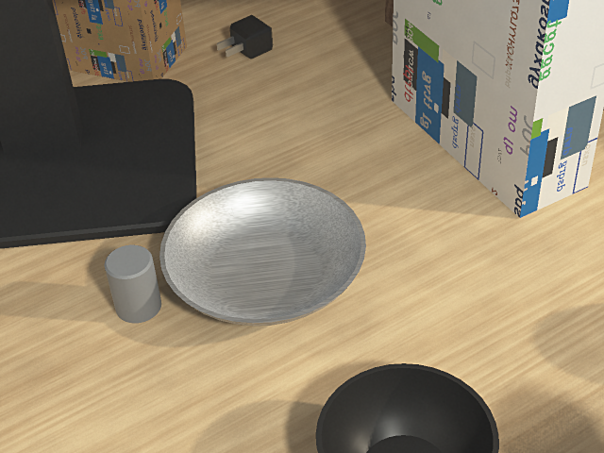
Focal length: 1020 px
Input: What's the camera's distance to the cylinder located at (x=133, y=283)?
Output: 0.604 m.
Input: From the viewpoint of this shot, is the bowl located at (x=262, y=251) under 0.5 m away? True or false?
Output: False.
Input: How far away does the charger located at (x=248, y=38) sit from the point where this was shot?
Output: 0.817 m.
